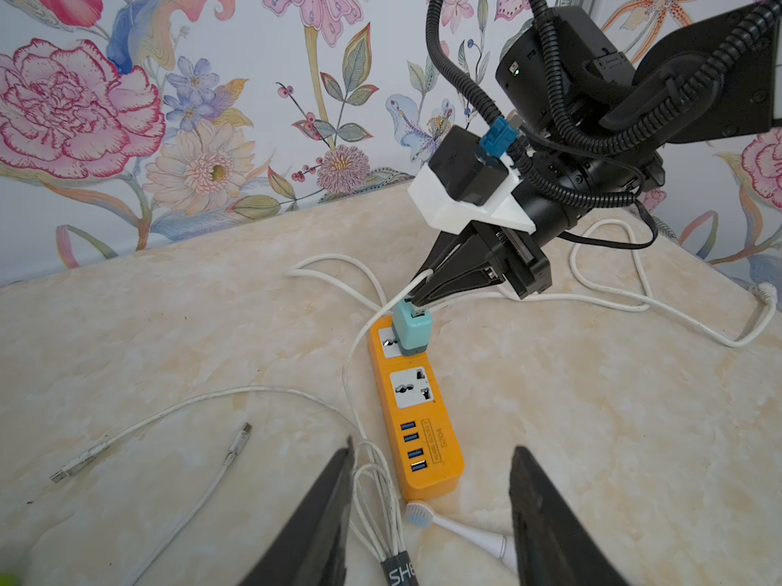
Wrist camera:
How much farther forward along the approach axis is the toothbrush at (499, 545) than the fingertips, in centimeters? 8.8 centimeters
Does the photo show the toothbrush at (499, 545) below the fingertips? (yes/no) yes
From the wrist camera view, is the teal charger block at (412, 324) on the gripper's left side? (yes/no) yes
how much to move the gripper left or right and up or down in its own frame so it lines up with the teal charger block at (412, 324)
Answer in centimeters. left by 1.9 centimeters / down by 9.5 centimeters
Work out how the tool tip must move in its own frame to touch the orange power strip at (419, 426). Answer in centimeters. left by 1.2 centimeters / down by 15.3 centimeters / forward by 14.3 centimeters
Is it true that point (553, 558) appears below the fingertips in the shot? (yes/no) yes
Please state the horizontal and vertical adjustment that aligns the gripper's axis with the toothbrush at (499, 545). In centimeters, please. right by 5.0 centimeters / down by 20.9 centimeters
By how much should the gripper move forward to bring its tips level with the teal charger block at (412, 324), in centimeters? 19.9 centimeters
